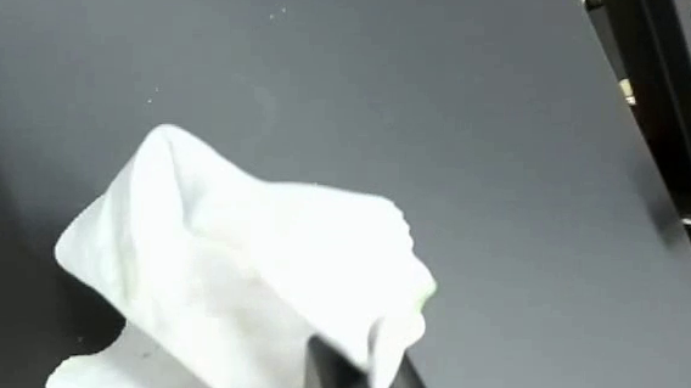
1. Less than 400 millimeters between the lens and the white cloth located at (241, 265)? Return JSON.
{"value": true}
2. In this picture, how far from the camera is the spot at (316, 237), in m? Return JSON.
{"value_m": 0.177}
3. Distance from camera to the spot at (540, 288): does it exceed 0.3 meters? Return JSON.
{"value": true}
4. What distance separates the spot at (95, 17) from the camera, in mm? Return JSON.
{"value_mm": 317}
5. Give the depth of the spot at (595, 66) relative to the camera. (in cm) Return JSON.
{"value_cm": 42.8}
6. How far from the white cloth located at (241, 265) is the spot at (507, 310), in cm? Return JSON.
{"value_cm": 26.6}
